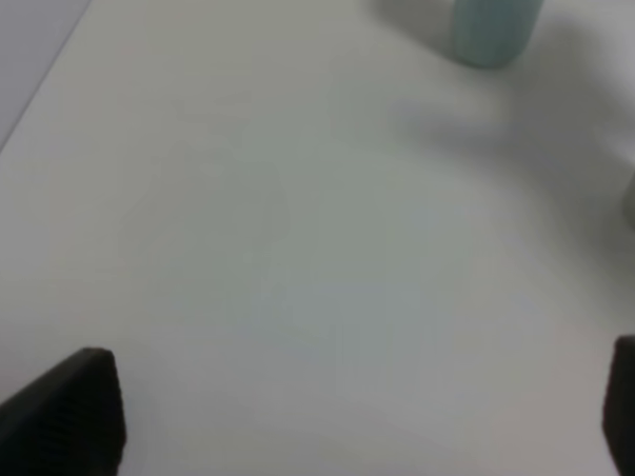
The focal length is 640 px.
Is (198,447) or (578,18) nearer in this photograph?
(198,447)

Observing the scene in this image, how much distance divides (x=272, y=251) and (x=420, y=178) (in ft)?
0.36

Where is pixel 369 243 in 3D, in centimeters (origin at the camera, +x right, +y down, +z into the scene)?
(3.0, 0.3, 37.2)

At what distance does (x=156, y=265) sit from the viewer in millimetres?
360

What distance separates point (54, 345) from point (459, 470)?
207 mm

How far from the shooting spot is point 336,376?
1.046 feet

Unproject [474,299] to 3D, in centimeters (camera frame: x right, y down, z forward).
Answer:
(8.5, 3.3, 34.9)

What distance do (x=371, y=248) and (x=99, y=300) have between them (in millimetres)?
153

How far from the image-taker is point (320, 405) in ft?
1.01

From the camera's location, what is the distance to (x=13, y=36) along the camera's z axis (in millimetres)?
437

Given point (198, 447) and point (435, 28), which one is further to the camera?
point (435, 28)

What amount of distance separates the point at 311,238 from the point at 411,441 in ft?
0.43

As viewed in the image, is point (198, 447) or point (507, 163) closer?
point (198, 447)

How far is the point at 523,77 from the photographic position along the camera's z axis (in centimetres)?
46.7

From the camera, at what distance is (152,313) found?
13.41 inches

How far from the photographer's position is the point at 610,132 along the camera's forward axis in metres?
0.43

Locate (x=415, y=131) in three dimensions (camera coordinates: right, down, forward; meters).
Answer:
(0.066, -0.072, 0.433)

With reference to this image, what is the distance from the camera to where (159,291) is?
35.0 centimetres

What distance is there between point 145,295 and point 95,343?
0.04 m

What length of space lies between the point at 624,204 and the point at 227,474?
0.28 meters

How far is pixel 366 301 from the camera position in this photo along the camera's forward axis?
0.35m
